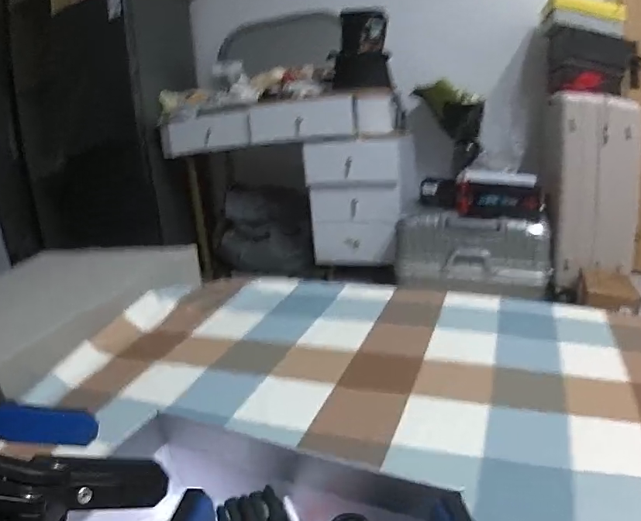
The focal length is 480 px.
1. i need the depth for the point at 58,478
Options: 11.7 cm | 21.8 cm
11.7 cm
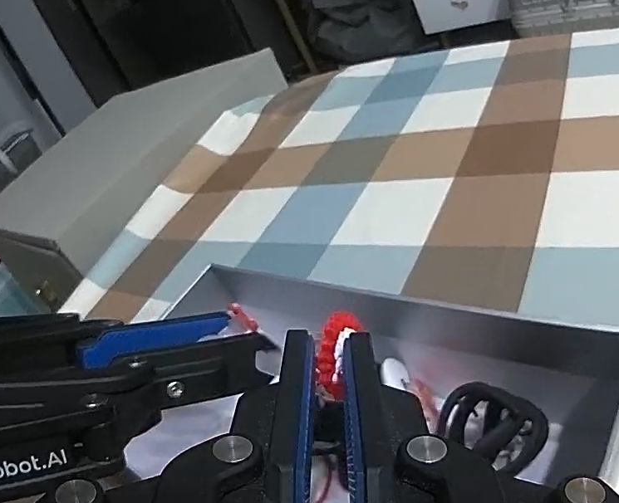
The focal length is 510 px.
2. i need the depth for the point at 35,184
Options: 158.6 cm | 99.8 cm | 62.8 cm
62.8 cm
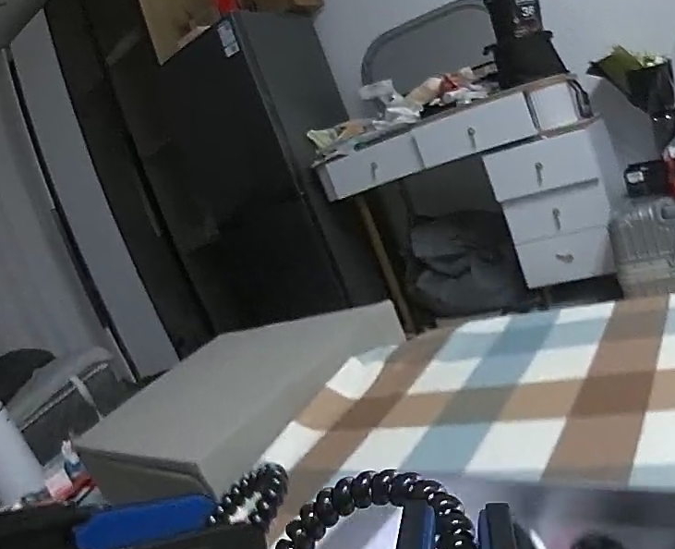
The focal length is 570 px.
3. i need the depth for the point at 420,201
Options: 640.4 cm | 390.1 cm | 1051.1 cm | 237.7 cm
237.7 cm
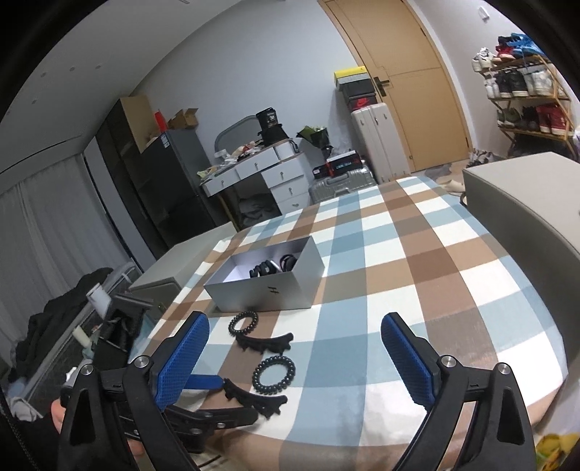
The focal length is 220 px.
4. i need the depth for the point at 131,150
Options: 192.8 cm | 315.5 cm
192.8 cm
